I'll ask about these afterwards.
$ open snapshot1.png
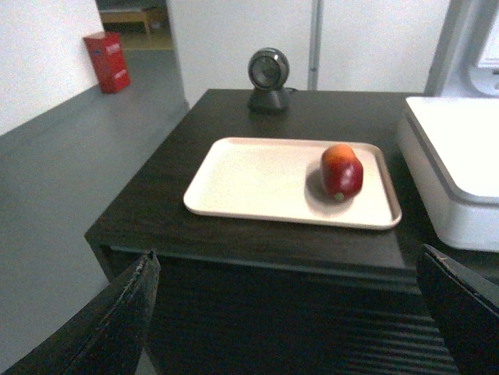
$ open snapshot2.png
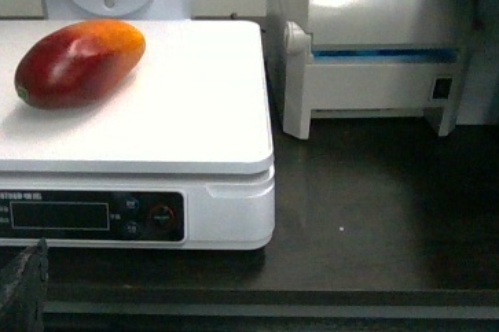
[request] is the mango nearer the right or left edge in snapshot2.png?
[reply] left
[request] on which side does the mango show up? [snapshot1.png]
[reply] right
